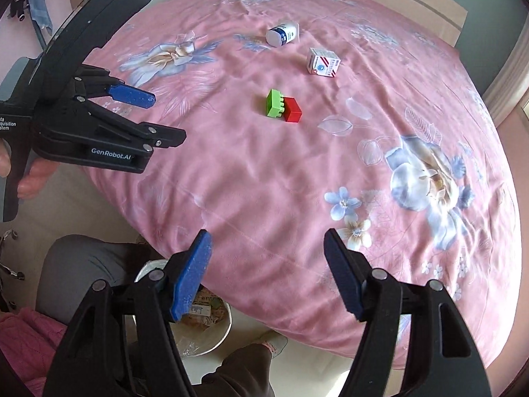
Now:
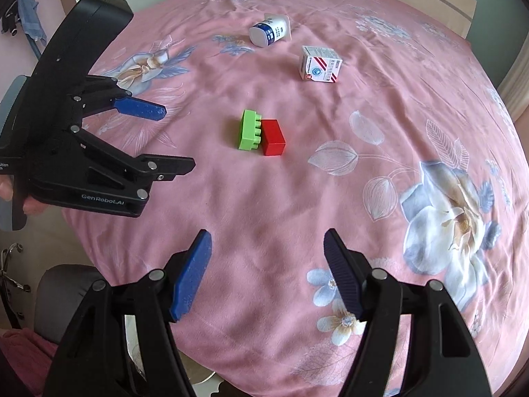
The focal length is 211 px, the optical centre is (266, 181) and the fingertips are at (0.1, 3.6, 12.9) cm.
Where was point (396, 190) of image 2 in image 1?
[381, 149]
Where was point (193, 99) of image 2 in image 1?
[225, 81]
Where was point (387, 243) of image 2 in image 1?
[378, 180]
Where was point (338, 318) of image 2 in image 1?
[349, 230]
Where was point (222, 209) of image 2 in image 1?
[258, 153]
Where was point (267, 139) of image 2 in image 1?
[289, 109]
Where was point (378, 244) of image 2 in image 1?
[371, 182]
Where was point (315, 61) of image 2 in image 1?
[321, 59]
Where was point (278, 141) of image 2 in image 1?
[297, 110]
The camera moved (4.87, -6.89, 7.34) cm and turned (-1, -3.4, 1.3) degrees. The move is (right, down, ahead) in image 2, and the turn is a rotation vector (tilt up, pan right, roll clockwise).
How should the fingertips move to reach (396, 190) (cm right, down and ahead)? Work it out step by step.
In image 1: (381, 149)
Lens distortion: too large to triangulate
Depth by eye ≈ 20.2 cm
Right of the camera ≈ 14.4 cm
Down from the camera ≈ 1.0 cm
From the fingertips = (right, down, depth) - fingertips = (14.4, 1.0, 20.2) - (0.1, 3.6, 12.9) = (14.3, -2.6, 7.3) cm
Between the fingers? no
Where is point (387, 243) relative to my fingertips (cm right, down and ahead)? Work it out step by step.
In image 1: (378, 180)
Lens distortion: too large to triangulate
Depth by eye ≈ 17.6 cm
Right of the camera ≈ 11.8 cm
Down from the camera ≈ 6.1 cm
From the fingertips = (right, down, depth) - fingertips = (11.8, 6.1, 17.6) - (0.1, 3.6, 12.9) = (11.7, 2.5, 4.7) cm
Between the fingers? no
